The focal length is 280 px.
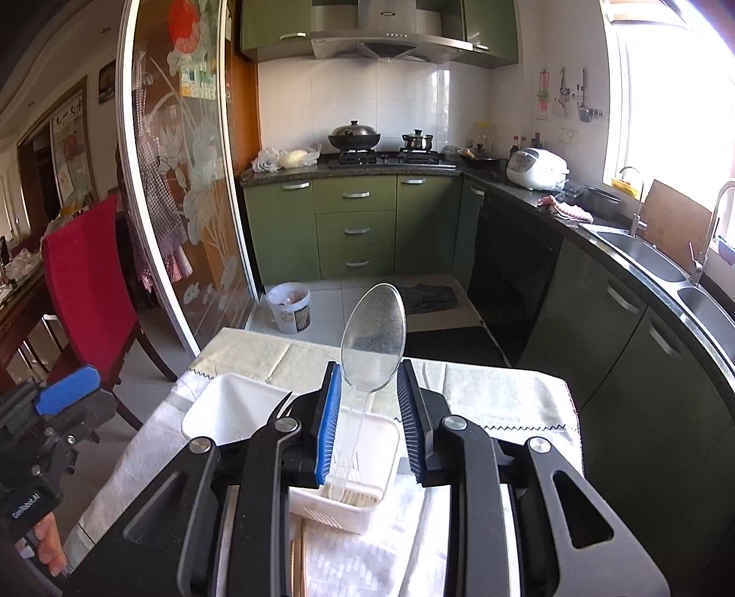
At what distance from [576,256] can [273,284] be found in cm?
168.2

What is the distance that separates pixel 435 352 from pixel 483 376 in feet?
3.38

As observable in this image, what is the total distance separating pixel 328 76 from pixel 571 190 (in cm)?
166.9

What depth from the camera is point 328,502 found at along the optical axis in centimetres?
12.1

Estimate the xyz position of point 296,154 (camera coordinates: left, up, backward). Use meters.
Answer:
(0.421, 0.919, -1.538)

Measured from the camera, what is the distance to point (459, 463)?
0.06 meters

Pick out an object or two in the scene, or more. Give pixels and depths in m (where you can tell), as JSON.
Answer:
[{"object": "clear spoon", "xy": [375, 340]}, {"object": "red chair", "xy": [87, 285]}, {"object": "dark mat", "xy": [430, 299], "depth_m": 1.733}, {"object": "sink", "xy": [643, 253]}, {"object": "white box", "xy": [391, 441], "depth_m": 0.159}, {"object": "white bucket", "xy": [290, 308], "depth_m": 1.431}]

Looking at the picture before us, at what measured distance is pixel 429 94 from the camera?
159.6 centimetres

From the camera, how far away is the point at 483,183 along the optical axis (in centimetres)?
124.5

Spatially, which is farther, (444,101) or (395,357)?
(444,101)

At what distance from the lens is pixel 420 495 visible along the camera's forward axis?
247 millimetres

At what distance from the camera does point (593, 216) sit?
87.1 centimetres

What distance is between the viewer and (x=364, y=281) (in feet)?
6.08

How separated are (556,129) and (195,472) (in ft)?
6.26

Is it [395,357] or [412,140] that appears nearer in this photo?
[395,357]

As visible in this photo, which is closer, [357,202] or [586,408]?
[586,408]

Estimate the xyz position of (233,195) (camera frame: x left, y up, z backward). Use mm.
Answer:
(705, 577, -1323)

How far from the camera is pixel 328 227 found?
1603mm
